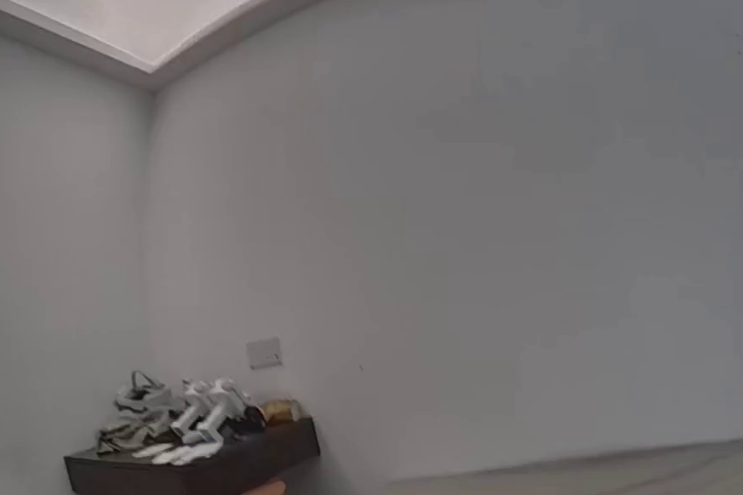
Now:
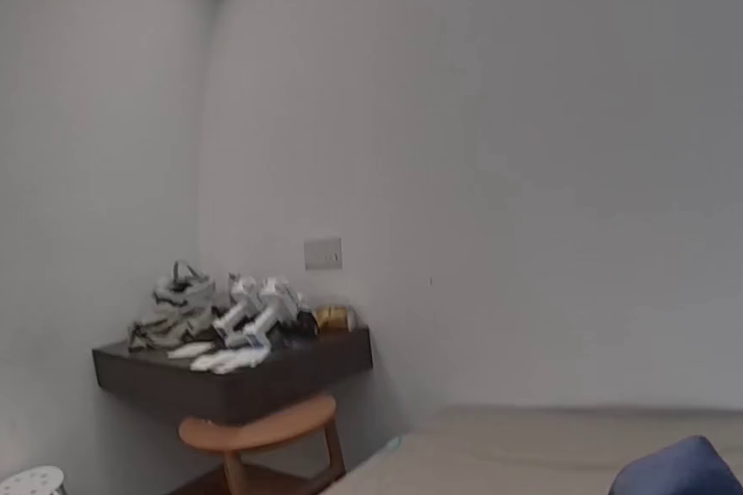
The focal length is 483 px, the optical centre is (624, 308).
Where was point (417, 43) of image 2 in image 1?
[326, 150]
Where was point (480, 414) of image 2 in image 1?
[420, 485]
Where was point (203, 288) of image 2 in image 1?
[160, 395]
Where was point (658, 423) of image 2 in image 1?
[581, 470]
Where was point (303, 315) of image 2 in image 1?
[250, 410]
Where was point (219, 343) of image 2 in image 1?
[177, 441]
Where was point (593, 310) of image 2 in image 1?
[508, 374]
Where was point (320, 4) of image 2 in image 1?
[239, 120]
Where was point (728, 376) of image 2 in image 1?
[642, 417]
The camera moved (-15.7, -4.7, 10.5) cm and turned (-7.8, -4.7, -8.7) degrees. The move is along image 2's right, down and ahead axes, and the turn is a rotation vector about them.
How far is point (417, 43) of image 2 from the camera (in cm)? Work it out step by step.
In image 1: (326, 150)
Lens distortion: too large to triangulate
Estimated depth ≈ 130.2 cm
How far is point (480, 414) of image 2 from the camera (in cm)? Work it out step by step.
In image 1: (420, 485)
Lens distortion: too large to triangulate
Estimated depth ≈ 136.7 cm
